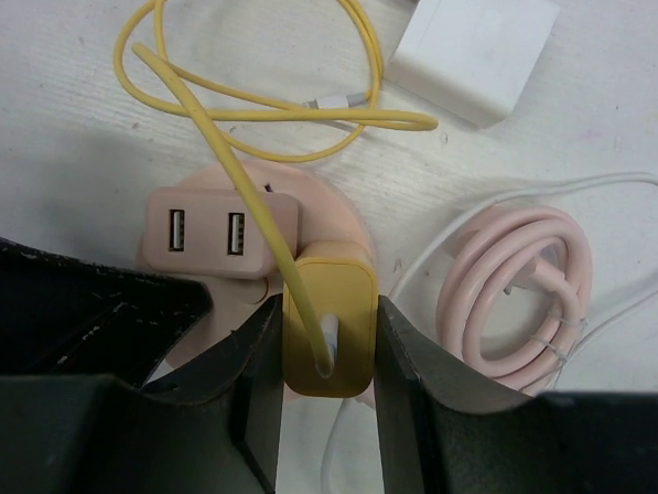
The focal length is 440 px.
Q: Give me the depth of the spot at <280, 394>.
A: Approx. 5 inches
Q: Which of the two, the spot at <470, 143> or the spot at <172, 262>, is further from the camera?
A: The spot at <470, 143>
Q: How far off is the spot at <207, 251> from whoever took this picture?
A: Approx. 5 inches
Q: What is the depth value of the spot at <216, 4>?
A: Approx. 8 inches
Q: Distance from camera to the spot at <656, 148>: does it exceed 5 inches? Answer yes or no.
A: Yes
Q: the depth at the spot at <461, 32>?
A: Approx. 7 inches
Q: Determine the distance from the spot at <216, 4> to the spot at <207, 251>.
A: Approx. 5 inches
